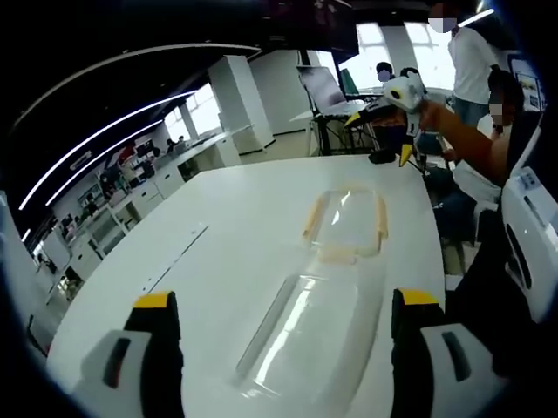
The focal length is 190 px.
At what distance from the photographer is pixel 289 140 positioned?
3994 millimetres

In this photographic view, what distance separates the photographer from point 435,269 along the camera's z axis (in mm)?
197

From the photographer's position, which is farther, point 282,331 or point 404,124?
point 404,124

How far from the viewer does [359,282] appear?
0.784 feet

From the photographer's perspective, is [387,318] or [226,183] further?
[226,183]

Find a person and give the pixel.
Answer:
[471, 53]

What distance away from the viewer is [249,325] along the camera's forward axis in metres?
0.23

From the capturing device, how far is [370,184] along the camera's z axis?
17.27 inches

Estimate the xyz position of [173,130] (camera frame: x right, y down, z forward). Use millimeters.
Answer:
(-3980, -2854, 5337)

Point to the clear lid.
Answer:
[347, 222]

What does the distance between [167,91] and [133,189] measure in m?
3.22

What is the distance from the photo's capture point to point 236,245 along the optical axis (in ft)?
1.30

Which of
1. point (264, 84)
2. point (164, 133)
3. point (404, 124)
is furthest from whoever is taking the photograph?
point (164, 133)

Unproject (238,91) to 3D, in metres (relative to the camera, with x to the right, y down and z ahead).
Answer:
(-0.981, -2.594, 3.352)

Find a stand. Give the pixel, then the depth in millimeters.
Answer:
(327, 87), 710 millimeters

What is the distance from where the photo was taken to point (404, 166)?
1.501 feet

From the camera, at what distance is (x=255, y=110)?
376.4cm

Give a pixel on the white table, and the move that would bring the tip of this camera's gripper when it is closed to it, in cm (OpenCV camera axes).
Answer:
(235,209), offset (-13.8, -4.9, 41.2)

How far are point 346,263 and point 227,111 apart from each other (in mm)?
4479

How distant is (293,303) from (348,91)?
1.54 metres

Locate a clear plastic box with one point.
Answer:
(313,335)

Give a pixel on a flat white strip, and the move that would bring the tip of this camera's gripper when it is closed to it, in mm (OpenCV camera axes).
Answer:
(179, 252), offset (-281, 69, 310)

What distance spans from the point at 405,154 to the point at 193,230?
1.906 feet
